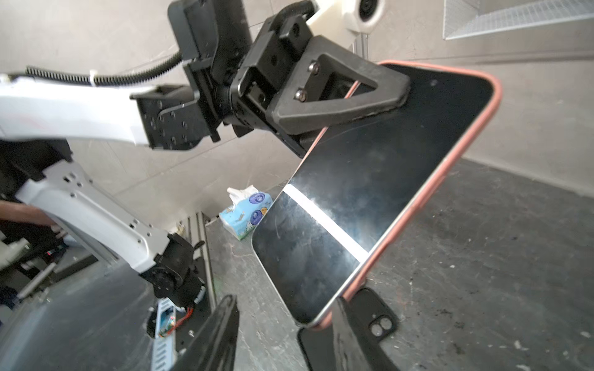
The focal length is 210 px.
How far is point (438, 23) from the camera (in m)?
0.502
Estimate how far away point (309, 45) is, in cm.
15.0
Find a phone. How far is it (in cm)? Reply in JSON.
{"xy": [376, 164], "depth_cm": 11.4}
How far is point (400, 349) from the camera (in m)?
0.295
